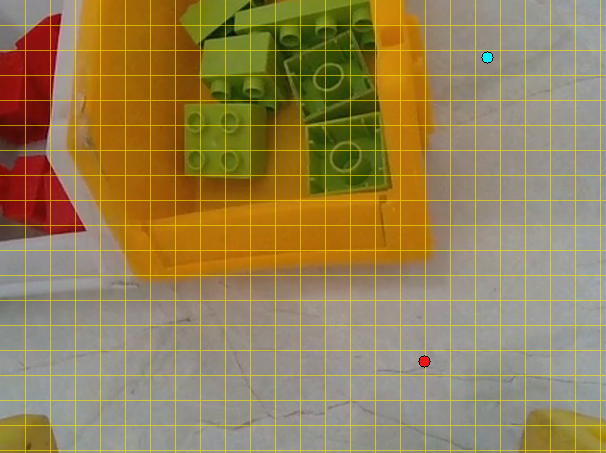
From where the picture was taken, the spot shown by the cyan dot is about 23.4 cm away.
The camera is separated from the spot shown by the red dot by 20.9 cm.
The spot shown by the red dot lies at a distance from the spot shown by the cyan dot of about 12.9 cm.
